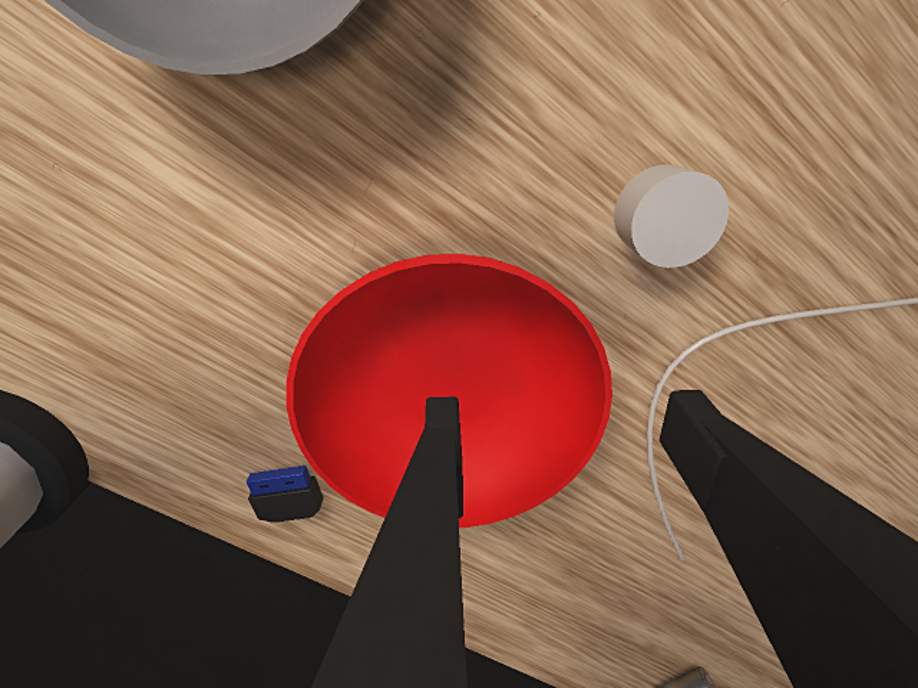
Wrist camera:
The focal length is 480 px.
The arm's lateral step to align the jaws with the cylinder located at (672, 215) is 6.4 centimeters right.
In this image, the spot at (677, 313) sits on the gripper's right.
Along the tool axis, the plug located at (284, 495) sits beyond the tool tip by 10.5 centimeters.
